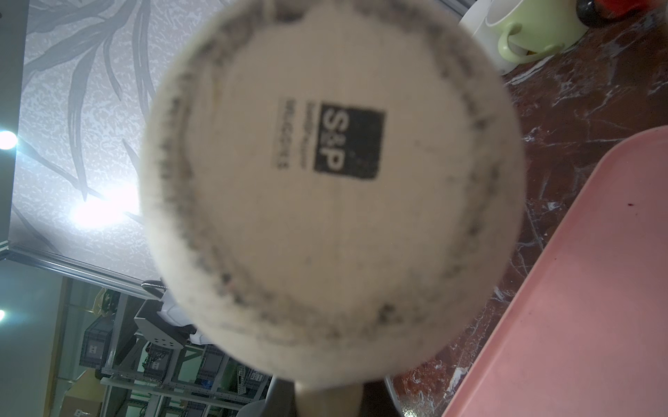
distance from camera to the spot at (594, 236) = 22.4 cm
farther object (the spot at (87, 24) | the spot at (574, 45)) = the spot at (87, 24)
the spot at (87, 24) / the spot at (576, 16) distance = 90.2 cm
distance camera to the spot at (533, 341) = 23.9 cm
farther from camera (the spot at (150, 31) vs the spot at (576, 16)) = the spot at (150, 31)
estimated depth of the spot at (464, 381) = 28.0 cm
